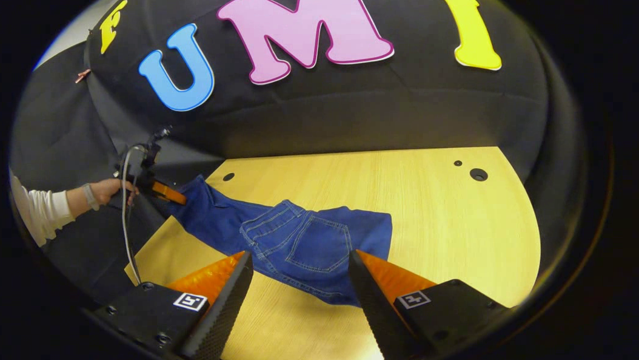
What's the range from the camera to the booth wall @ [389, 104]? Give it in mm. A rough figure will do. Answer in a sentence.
I'd say 459 mm.
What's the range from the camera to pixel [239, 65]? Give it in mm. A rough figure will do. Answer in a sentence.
I'd say 419 mm.
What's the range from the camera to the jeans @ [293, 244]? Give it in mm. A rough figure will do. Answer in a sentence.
I'd say 392 mm.
